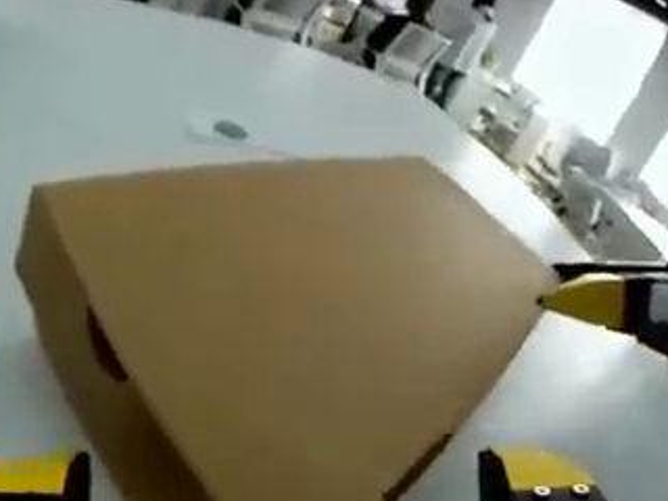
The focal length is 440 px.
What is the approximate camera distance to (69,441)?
15.6cm

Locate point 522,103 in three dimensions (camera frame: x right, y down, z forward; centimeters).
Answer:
(207.2, -158.7, 432.4)

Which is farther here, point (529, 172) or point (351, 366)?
point (529, 172)

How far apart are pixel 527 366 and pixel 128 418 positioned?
0.355m

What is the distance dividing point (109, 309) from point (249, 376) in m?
0.044

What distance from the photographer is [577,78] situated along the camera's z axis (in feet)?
14.550

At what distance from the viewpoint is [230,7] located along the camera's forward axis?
2.421m

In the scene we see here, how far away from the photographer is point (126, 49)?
54.6 cm

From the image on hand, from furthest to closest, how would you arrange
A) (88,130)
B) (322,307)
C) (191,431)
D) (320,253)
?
(88,130)
(320,253)
(322,307)
(191,431)

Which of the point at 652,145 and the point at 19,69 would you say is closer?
the point at 19,69

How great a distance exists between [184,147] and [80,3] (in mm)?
581

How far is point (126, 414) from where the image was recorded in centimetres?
10.9

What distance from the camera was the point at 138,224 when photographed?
140 mm

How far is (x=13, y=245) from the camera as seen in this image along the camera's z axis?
21.7cm

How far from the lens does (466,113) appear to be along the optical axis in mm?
4116

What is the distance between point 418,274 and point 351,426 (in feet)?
0.303

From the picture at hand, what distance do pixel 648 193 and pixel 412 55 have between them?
2.807 meters

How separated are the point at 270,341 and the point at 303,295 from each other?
0.084 feet

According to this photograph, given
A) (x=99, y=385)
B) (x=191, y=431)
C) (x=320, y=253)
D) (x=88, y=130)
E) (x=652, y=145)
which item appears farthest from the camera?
(x=652, y=145)

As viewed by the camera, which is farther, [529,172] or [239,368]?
[529,172]

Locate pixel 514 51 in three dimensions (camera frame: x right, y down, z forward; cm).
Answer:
(237.8, -255.8, 499.0)

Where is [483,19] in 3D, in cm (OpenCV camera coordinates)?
(128.9, -192.2, 321.7)

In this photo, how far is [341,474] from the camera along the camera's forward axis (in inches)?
4.17
